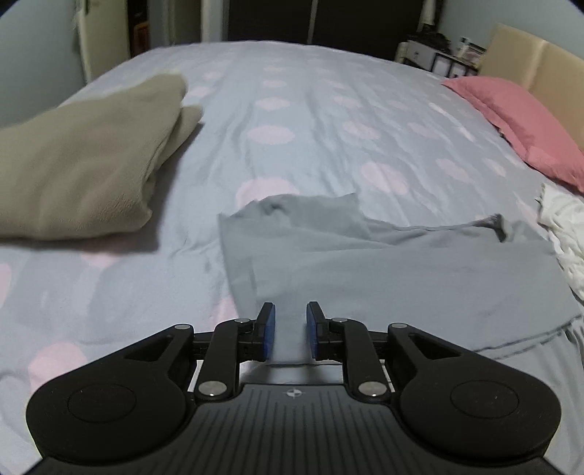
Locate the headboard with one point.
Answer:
(540, 73)

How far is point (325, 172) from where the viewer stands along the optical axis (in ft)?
1.131

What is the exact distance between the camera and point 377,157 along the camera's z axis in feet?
1.299

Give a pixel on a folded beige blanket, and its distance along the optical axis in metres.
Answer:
[84, 157], 0.212 metres

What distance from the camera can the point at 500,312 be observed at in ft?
0.746

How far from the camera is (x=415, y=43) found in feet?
4.532

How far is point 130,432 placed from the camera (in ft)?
0.125

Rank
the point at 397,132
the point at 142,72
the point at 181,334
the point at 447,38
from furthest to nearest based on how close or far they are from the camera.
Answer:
the point at 447,38 → the point at 142,72 → the point at 397,132 → the point at 181,334

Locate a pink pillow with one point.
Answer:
(518, 117)

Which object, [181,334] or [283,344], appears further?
[283,344]

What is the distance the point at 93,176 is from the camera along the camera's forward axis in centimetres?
20.3

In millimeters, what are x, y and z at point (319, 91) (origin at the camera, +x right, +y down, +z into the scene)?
(55, -362, 572)

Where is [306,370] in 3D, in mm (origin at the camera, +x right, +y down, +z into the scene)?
(8, 88, 177)

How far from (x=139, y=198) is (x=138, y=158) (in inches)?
1.90

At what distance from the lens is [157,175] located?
301 mm

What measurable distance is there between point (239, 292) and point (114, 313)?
0.372 ft

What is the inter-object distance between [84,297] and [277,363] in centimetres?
18.4

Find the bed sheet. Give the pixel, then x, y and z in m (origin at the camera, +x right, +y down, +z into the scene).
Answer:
[310,110], at (0.028, -0.260, 0.483)

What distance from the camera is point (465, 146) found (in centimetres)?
51.2

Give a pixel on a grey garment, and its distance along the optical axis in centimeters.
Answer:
[402,270], 24.8 centimeters

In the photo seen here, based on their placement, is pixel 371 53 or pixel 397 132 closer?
pixel 397 132

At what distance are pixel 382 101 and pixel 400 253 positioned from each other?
51.6 cm
